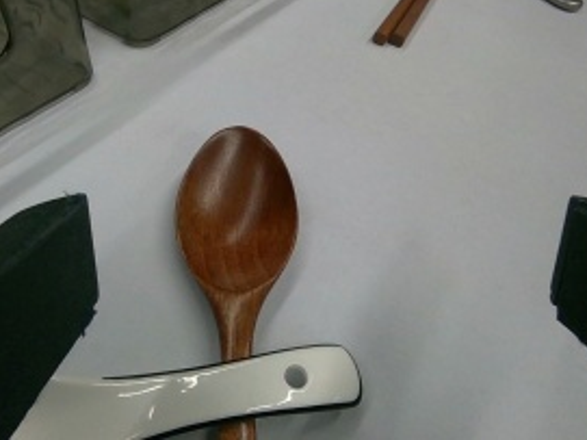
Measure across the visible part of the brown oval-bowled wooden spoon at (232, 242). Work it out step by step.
Actual size: about 3.9 cm
Opposite edges: (184, 255), (296, 227)
Apparent size = sqrt((296 - 184)^2 + (255 - 227)^2) = 115 px
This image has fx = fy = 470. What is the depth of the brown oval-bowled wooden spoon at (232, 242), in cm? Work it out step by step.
Depth = focal length * actual size / apparent size = 470 * 3.9 / 115 = 15.9 cm
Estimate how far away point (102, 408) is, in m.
0.116
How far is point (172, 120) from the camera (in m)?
0.208
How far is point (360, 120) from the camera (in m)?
0.222
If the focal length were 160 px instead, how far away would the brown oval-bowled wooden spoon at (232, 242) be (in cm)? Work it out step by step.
Depth = focal length * actual size / apparent size = 160 * 3.9 / 115 = 5.4 cm
